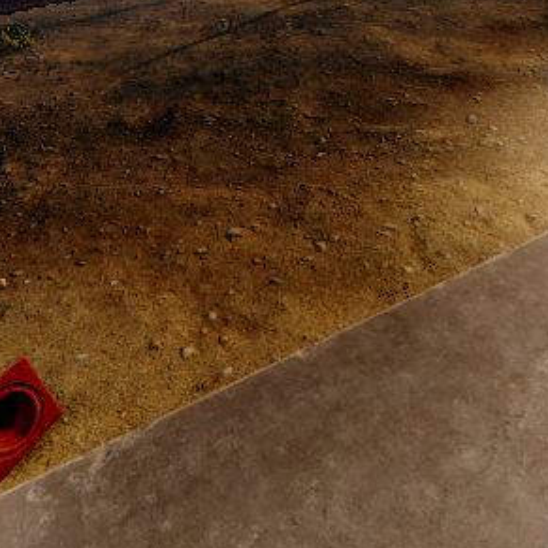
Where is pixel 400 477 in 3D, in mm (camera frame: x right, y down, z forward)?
(534, 814, 2627)

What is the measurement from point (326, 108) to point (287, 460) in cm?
400

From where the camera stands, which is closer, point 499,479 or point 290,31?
point 499,479

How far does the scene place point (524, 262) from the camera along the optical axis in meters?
3.50

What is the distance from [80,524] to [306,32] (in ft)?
21.5

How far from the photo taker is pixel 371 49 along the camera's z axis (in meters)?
6.88

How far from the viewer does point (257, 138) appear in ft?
18.5

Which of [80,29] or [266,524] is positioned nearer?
[266,524]

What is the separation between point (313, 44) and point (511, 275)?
486 centimetres

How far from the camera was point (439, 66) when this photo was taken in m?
6.27

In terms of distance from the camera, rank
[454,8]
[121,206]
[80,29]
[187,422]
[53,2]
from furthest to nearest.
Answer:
[53,2], [80,29], [454,8], [121,206], [187,422]

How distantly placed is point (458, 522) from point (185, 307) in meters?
2.10

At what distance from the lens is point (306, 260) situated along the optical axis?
4.13 m

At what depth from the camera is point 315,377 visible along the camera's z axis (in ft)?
10.2

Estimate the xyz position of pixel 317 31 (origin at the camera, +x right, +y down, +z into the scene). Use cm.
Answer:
(57, -327, 766)

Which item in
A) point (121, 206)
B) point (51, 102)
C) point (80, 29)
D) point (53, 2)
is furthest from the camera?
point (53, 2)

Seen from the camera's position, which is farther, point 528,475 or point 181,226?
point 181,226

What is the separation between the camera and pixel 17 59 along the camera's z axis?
26.8 ft

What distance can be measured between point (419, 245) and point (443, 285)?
2.25 feet

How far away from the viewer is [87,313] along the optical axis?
159 inches

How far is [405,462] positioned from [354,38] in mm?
5920

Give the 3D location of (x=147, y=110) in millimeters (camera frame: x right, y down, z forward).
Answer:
(-1324, -1761, 6385)

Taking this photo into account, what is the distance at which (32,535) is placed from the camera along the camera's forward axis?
9.07ft
